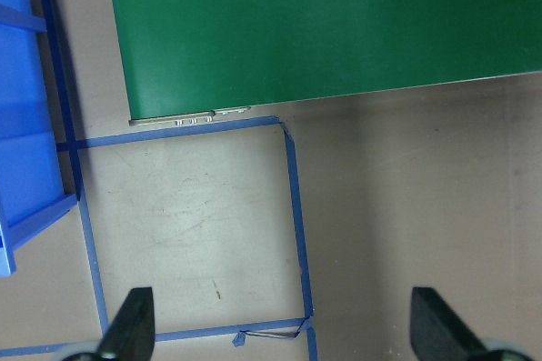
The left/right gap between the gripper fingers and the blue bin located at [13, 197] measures 22.5 cm to the left.
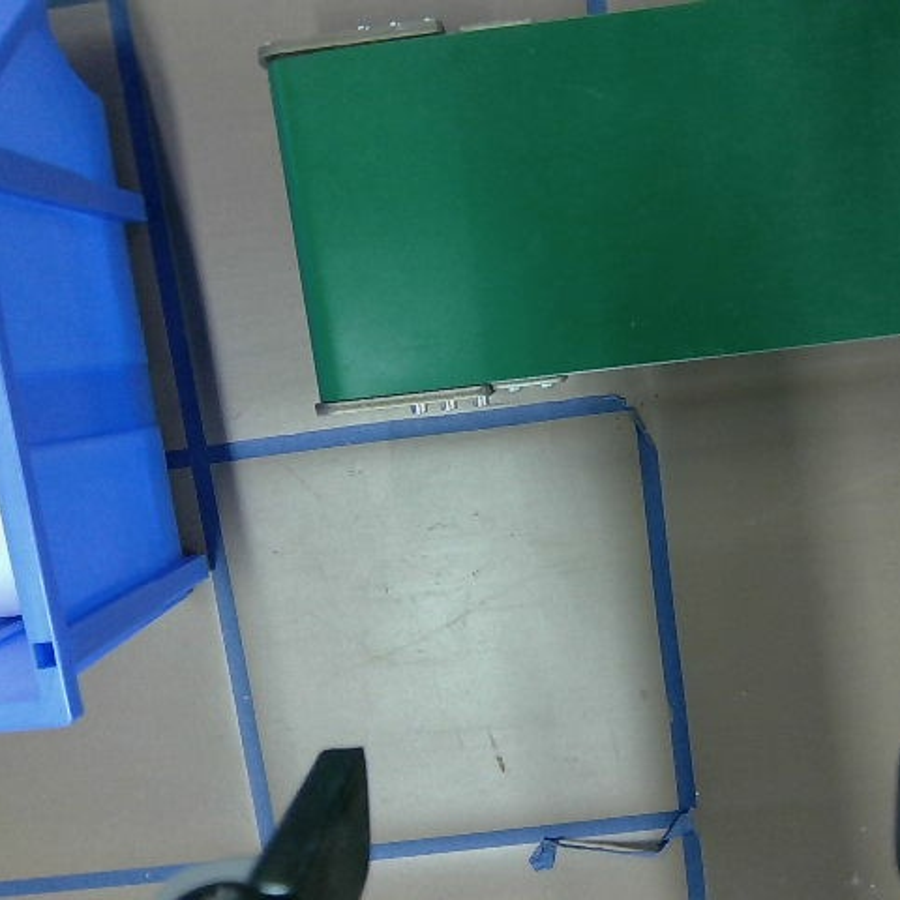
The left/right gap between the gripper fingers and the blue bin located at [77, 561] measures 22.6 cm to the left.
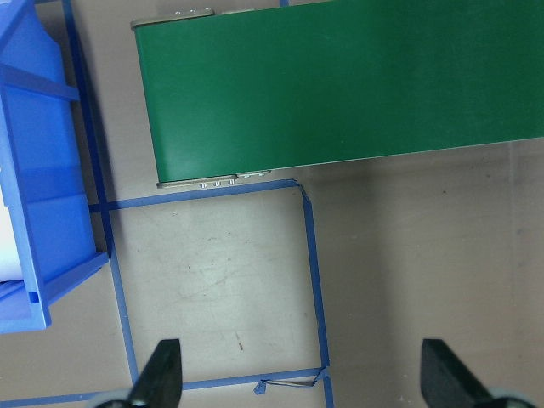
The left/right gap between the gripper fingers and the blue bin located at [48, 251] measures 22.7 cm to the left.
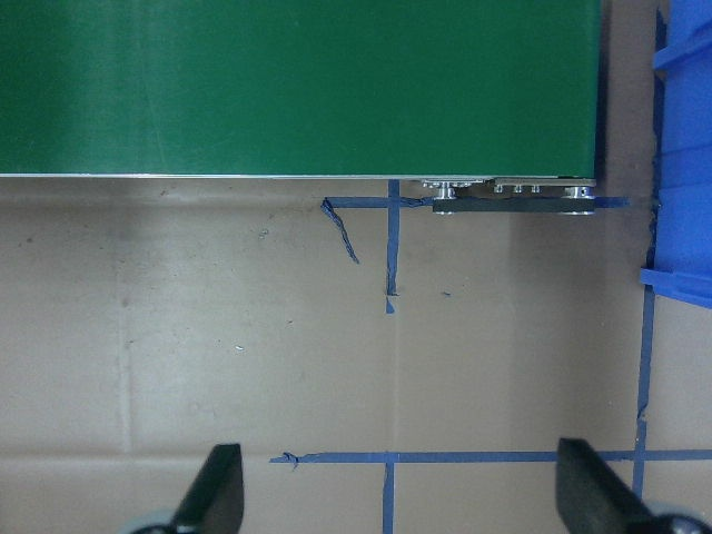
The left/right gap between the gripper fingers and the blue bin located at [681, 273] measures 24.7 cm to the right.
